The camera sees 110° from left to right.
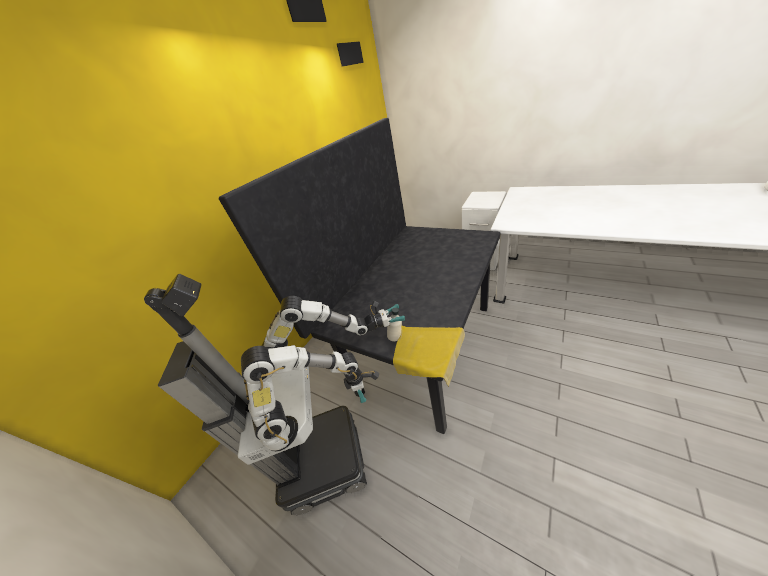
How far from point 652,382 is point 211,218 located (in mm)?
2867

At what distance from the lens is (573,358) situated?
1876 millimetres

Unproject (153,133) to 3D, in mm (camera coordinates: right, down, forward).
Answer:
(-1135, -761, 1326)

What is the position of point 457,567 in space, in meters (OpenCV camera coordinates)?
(0.333, 1.267, 1.220)

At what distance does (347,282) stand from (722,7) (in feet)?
9.45

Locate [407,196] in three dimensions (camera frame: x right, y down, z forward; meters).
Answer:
(0.308, -1.199, 3.528)

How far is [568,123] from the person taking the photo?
2334 millimetres

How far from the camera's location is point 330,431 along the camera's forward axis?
1.57 m

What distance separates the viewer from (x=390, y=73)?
2738 mm

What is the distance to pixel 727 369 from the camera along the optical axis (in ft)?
5.34

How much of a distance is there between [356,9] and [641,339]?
137.47 inches

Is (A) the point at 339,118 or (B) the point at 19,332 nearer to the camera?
(B) the point at 19,332

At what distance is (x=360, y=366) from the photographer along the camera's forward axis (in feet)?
7.16

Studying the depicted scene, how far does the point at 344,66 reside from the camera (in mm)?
2341

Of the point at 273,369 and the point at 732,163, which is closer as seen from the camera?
the point at 273,369

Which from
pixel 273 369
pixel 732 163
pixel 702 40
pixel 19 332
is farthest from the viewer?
pixel 732 163

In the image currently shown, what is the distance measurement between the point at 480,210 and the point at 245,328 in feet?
7.07

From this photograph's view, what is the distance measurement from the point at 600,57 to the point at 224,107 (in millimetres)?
2681

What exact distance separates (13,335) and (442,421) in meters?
1.96

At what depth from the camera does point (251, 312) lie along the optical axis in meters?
1.95

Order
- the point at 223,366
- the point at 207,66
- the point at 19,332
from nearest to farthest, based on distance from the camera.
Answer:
the point at 223,366
the point at 19,332
the point at 207,66

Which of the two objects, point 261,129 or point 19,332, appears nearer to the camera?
point 19,332

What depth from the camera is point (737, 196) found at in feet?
5.62
